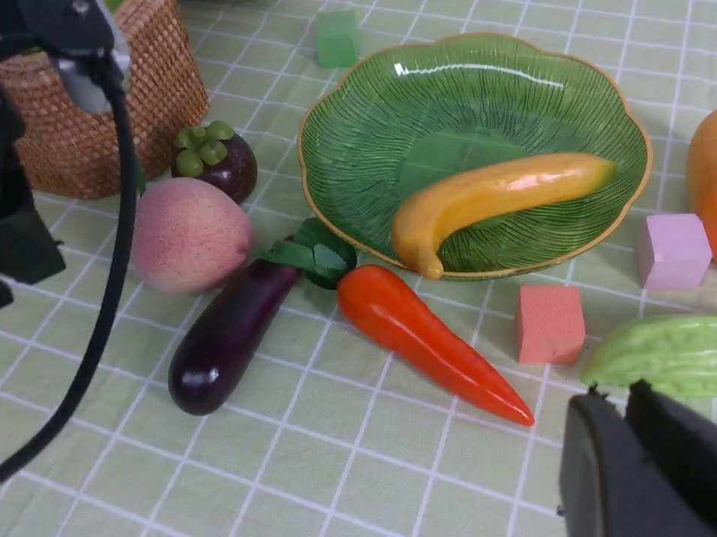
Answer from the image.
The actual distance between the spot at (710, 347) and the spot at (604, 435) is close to 33 centimeters.
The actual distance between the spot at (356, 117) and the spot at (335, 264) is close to 16 centimeters.
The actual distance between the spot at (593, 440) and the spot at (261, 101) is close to 56 centimeters.
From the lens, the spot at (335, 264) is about 45 centimeters away.
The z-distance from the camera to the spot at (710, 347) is 38 centimeters.
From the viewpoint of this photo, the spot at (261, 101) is 61 centimeters away.
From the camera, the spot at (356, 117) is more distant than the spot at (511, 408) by 16 centimeters.
